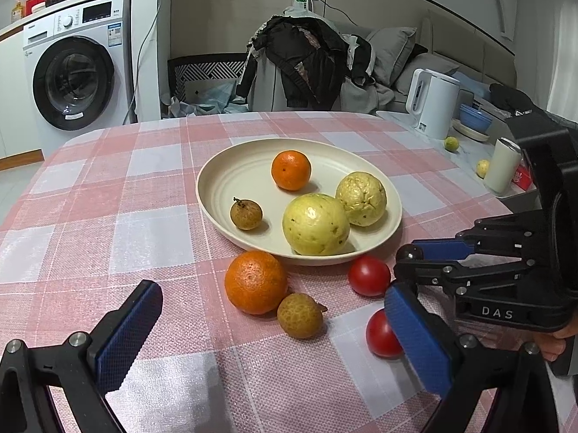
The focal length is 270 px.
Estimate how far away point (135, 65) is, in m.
1.034
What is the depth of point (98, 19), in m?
0.794
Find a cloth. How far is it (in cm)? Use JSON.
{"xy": [106, 202], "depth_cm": 25.0}
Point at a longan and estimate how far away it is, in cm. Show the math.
Position in the image: (246, 214)
Edges: (243, 231), (248, 199)
Span in the image = sqrt((248 - 243)^2 + (231 - 199)^2) = 32 px
True span ≈ 2.6 cm
Depth = focal length * true span / span in the image = 270 * 2.6 / 32 = 21.9 cm
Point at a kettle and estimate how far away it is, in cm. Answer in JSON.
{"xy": [430, 101], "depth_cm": 73.9}
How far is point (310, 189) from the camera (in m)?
0.286
